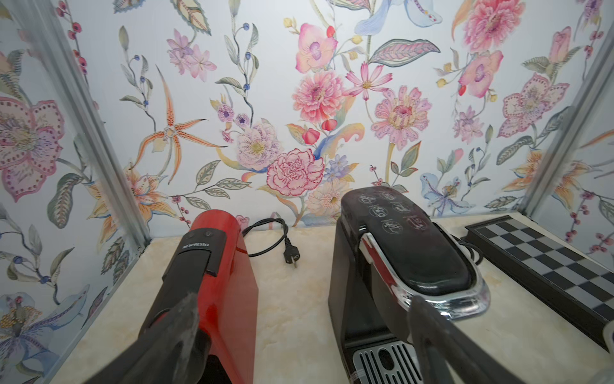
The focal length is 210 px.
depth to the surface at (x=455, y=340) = 7cm
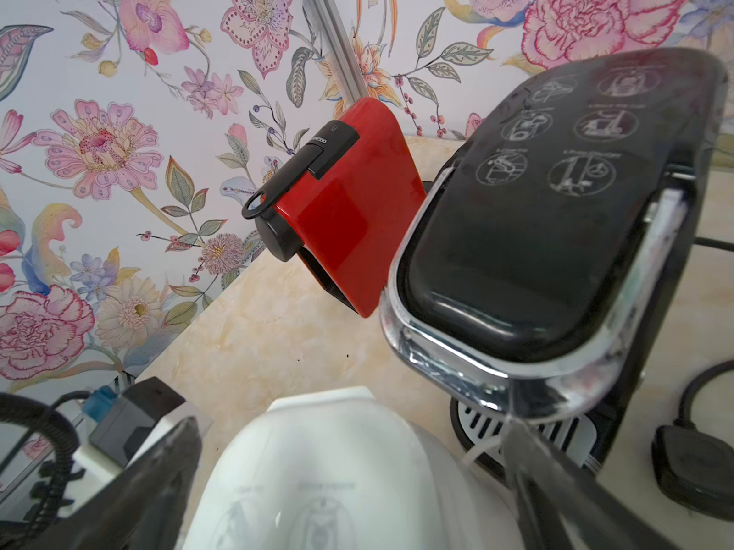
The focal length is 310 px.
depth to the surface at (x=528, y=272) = 11cm
